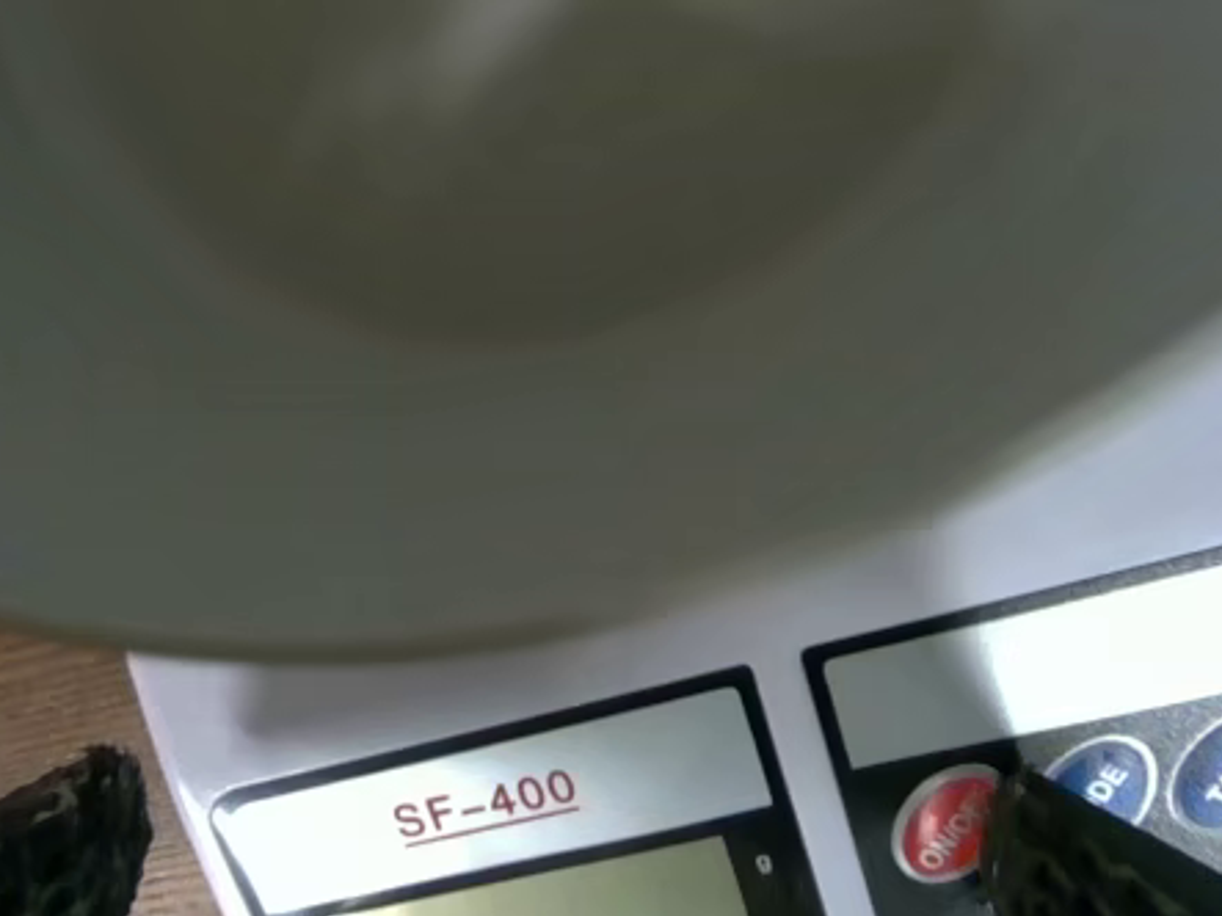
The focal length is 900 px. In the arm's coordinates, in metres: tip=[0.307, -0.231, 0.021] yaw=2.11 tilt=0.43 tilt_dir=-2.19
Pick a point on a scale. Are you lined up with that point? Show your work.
Scale: at (649, 804)
Going straight down, the gripper lands at: (583, 787)
Offset right in the picture ≈ 0.007 m
Offset up in the picture ≈ -0.002 m
Picture right, in the arm's axes = (cos(yaw), sin(yaw)) = (cos(2.11), sin(2.11)) = (-0.513, 0.858)
Picture up, in the arm's axes = (-sin(yaw), cos(yaw)) = (-0.858, -0.513)
Move = offset right × picture right + offset up × picture up = 0.007 × (-0.513, 0.858) + (-0.002) × (-0.858, -0.513) = (-0.002, 0.007) m
New position = tip + move = (0.307, -0.231) + (-0.002, 0.007) = (0.305, -0.224) m
Length of the move = √((-0.002)² + 0.007²) = 0.007 m
Lined up (within 0.02 m)? 0.007 < 0.02, so yes
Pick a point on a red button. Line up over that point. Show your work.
Red button: at (939, 831)
Going straight down, the gripper lands at: (583, 787)
Offset right in the picture ≈ 0.039 m
Offset up in the picture ≈ -0.003 m
Picture right, in the arm's axes = (cos(yaw), sin(yaw)) = (cos(2.11), sin(2.11)) = (-0.513, 0.858)
Picture up, in the arm's axes = (-sin(yaw), cos(yaw)) = (-0.858, -0.513)
Move = offset right × picture right + offset up × picture up = 0.039 × (-0.513, 0.858) + (-0.003) × (-0.858, -0.513) = (-0.017, 0.035) m
New position = tip + move = (0.307, -0.231) + (-0.017, 0.035) = (0.290, -0.196) m
Length of the move = √((-0.017)² + 0.035²) = 0.039 m
Lined up before moving (within 0.02 m)? 0.039 ≥ 0.02, so no
